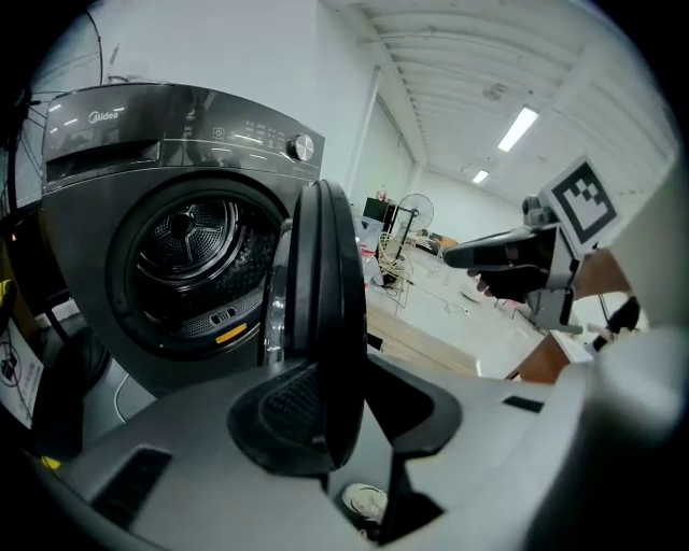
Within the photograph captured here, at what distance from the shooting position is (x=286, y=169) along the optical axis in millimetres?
329

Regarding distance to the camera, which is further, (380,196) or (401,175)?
(401,175)

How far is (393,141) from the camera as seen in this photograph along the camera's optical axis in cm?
258.3

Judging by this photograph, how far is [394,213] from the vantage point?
98.25 inches

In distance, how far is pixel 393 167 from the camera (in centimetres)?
311.3

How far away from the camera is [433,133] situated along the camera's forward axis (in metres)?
2.659

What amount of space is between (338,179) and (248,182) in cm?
164.6

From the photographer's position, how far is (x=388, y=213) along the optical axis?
92.40 inches

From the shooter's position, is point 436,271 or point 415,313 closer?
point 415,313

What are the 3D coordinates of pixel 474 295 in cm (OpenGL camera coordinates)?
(278.1, -43.0, -290.3)

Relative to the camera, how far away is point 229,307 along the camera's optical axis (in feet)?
1.417

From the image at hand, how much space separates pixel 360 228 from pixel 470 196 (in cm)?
525.0

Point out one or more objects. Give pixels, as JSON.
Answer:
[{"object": "drum", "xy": [199, 253]}]

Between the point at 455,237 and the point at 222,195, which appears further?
the point at 455,237

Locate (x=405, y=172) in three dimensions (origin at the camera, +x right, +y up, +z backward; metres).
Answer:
(1.706, 2.837, -3.893)

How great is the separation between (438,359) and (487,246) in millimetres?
1351

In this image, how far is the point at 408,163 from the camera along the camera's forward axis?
3.838 metres

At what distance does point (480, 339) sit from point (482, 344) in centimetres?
10.3
